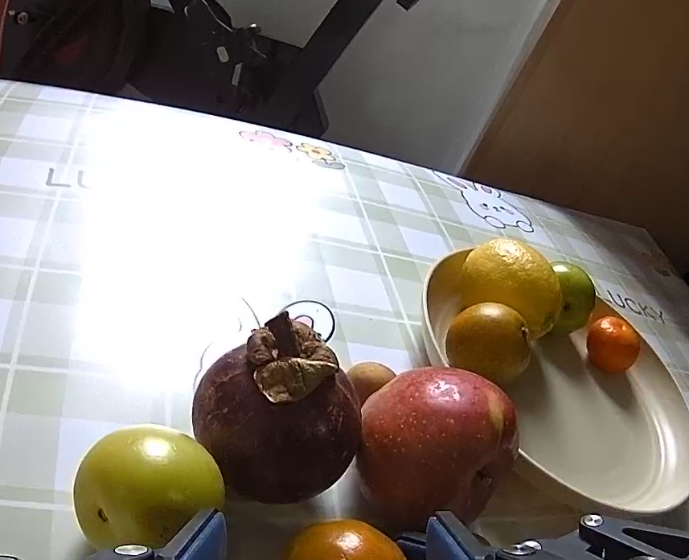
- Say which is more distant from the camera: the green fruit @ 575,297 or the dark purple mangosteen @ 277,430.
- The green fruit
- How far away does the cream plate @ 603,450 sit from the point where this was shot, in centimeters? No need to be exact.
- 30 cm
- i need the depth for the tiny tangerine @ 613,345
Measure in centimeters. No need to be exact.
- 35 cm
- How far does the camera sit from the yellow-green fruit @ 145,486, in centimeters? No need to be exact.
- 15 cm
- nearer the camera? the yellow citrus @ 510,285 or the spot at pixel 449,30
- The yellow citrus @ 510,285
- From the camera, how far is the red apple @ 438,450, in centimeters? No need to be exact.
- 20 cm
